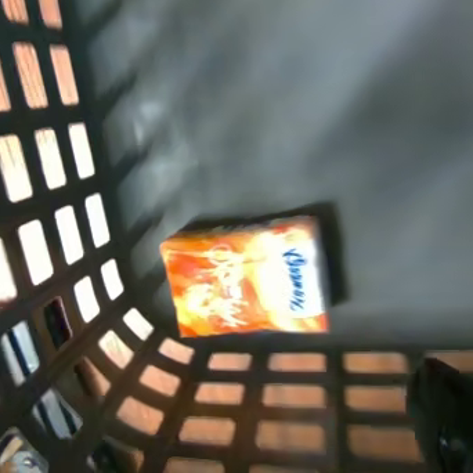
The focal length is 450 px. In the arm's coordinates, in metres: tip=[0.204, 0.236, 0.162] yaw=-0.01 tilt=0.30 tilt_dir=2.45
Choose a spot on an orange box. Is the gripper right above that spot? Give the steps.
Orange box: pixel (244, 274)
Spot straight below the gripper: (256, 230)
Error right in the picture ≈ -0.004 m
Error up in the picture ≈ -0.020 m
Picture right, in the arm's axes = (cos(yaw), sin(yaw)) = (cos(-0.01), sin(-0.01)) = (1.000, -0.010)
Picture up, in the arm's axes = (-sin(yaw), cos(yaw)) = (0.010, 1.000)
Move = error right × picture right + error up × picture up = -0.004 × (1.000, -0.010) + (-0.020) × (0.010, 1.000) = (-0.004, -0.020) m
Target = tip + move = (0.204, 0.236) + (-0.004, -0.020) = (0.200, 0.216) m
Length of the move = √((-0.004)² + (-0.020)²) = 0.02040 m
Lined up (within 0.02 m)? 0.02040 ≥ 0.02, so no
